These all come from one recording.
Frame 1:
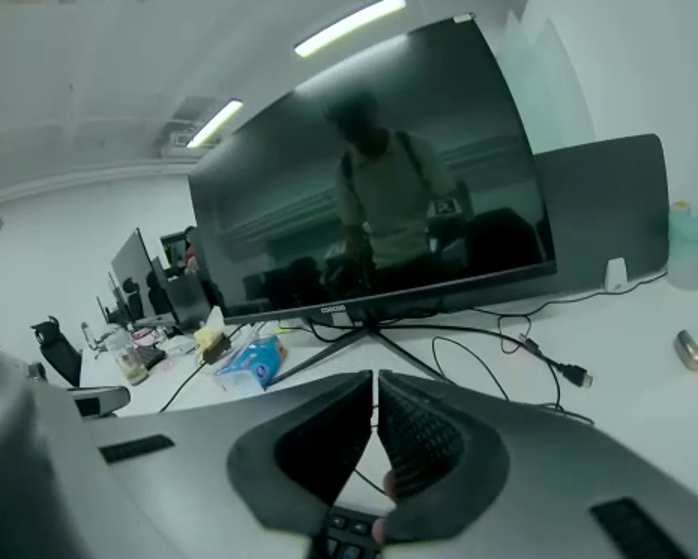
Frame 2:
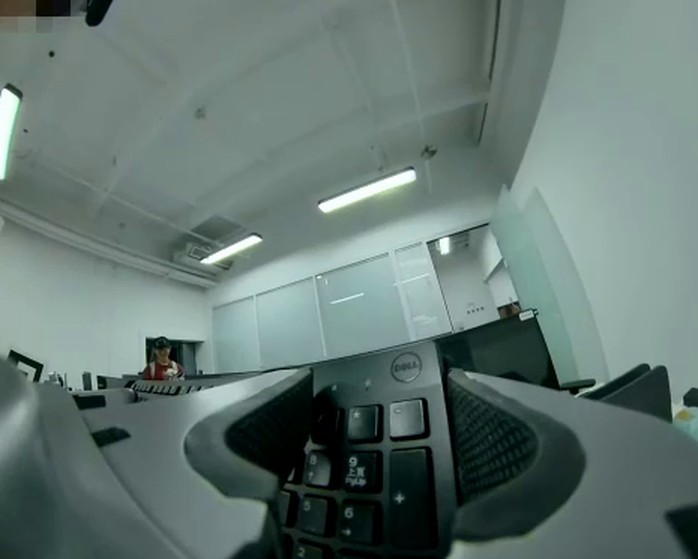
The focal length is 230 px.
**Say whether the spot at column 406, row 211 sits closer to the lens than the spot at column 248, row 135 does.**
no

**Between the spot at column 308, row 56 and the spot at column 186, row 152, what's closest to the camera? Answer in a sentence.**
That's the spot at column 308, row 56.

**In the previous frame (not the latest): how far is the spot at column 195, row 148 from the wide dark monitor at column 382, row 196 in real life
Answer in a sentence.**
It comes to 183.9 inches.

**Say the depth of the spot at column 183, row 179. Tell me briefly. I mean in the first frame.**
Depth: 138.6 inches.

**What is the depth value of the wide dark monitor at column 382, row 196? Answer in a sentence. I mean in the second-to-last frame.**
I'd say 10.6 inches.

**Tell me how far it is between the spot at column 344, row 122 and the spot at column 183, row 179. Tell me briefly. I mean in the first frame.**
roughly 187.0 inches

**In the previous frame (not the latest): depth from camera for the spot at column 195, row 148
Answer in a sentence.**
That's 129.8 inches.

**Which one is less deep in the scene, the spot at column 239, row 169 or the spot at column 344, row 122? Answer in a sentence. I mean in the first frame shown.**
That would be the spot at column 344, row 122.

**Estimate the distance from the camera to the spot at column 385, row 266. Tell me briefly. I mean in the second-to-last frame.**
Somewhere near 11.5 inches.

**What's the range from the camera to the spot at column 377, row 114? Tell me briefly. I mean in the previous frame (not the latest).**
9.6 inches from the camera.

